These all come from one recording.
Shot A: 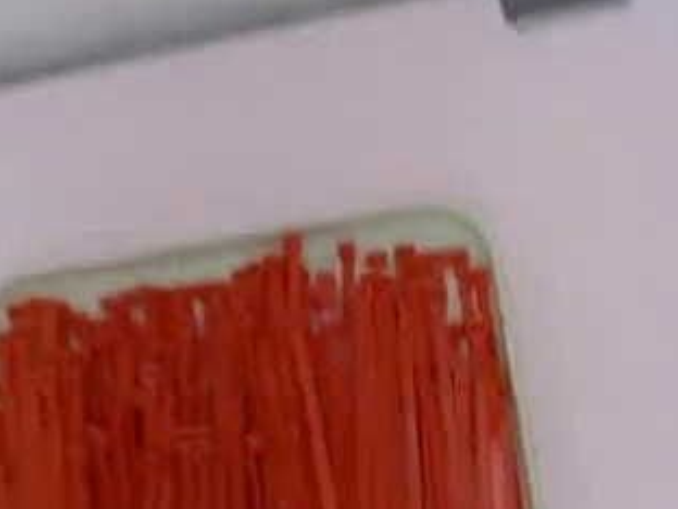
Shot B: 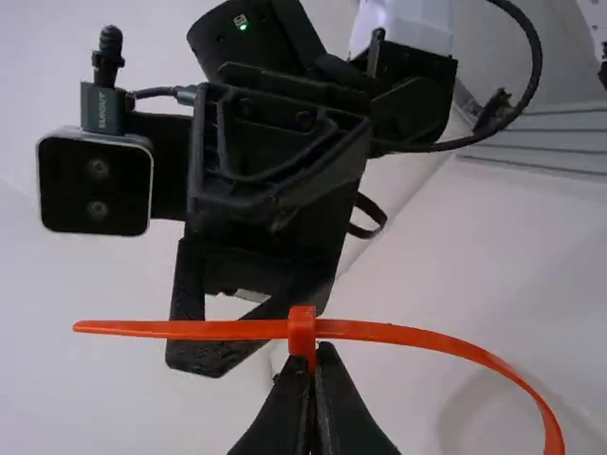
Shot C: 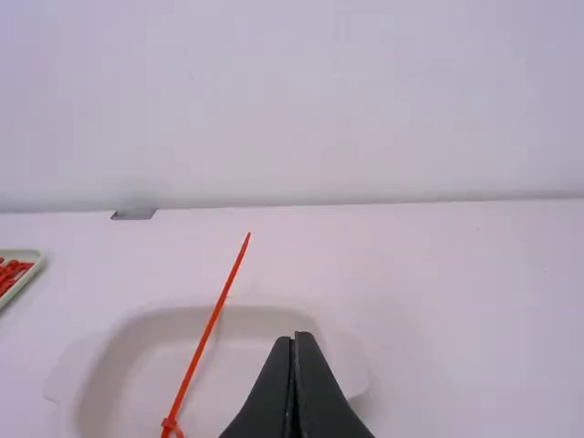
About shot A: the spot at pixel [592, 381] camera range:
15 inches
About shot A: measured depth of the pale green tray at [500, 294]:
15 inches
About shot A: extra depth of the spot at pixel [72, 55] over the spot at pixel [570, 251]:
4 inches
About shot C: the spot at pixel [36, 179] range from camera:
22 inches
